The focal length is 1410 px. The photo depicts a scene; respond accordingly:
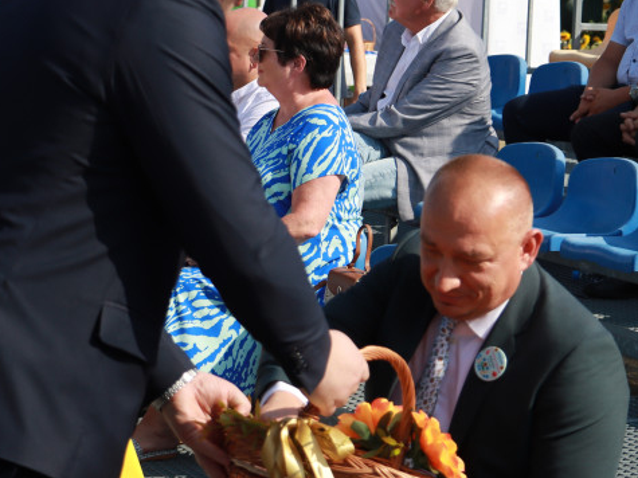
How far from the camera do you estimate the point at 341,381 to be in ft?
6.81

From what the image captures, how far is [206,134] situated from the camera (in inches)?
72.4

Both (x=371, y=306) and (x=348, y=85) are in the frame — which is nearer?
(x=371, y=306)

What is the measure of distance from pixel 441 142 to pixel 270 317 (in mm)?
4625

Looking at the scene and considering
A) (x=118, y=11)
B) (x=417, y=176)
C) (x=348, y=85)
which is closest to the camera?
(x=118, y=11)

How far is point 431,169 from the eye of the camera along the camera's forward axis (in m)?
6.50

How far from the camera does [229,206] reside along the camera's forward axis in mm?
1865

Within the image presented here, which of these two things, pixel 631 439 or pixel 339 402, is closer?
pixel 339 402

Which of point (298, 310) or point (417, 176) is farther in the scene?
point (417, 176)

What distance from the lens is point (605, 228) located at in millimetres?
5501

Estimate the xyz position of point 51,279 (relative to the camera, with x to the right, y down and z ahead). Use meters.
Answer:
(-0.35, 0.05, 1.84)

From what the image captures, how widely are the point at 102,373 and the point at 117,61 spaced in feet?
1.39

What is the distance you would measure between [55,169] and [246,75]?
3.67m

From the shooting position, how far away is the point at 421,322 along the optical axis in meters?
2.85

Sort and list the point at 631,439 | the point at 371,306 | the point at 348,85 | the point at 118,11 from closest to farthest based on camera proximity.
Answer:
1. the point at 118,11
2. the point at 371,306
3. the point at 631,439
4. the point at 348,85

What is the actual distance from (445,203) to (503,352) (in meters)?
0.30

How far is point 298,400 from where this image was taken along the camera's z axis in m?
2.52

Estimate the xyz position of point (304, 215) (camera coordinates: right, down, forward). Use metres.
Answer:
(-0.05, -0.08, 4.54)

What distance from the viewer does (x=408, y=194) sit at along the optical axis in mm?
6576

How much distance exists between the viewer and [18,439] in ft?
6.06

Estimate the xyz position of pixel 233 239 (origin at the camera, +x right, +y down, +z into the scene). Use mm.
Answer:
(-114, 1, 1879)

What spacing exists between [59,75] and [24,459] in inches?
19.7

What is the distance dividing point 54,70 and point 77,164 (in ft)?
0.41
